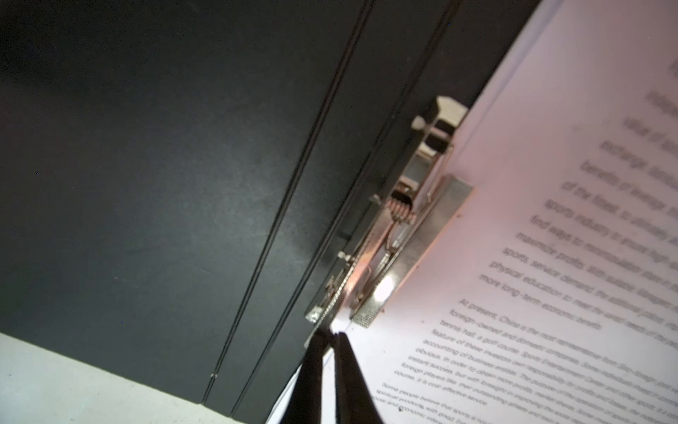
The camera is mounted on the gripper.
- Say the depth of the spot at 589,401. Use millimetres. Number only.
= 121
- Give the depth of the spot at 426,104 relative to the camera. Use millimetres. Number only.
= 70
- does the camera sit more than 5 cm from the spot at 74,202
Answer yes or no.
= Yes.
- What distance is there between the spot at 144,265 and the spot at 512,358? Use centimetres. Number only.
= 17.5
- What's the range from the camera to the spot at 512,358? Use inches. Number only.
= 4.4
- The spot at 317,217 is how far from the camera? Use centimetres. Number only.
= 8.9
